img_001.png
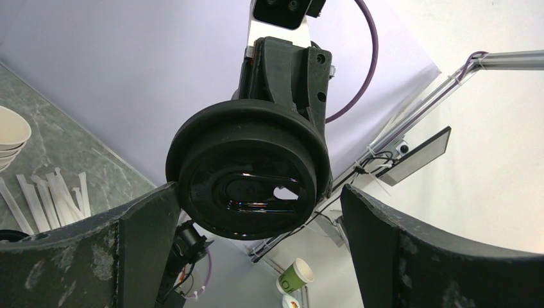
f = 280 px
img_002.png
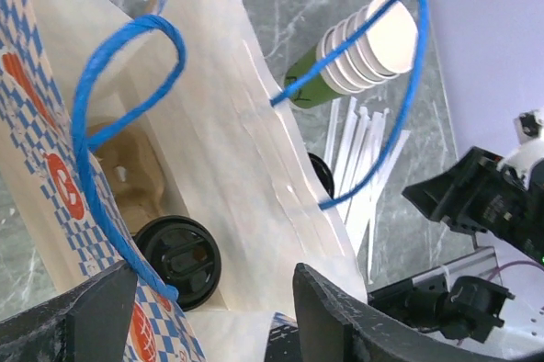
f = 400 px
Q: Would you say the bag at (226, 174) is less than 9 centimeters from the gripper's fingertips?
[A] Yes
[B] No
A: B
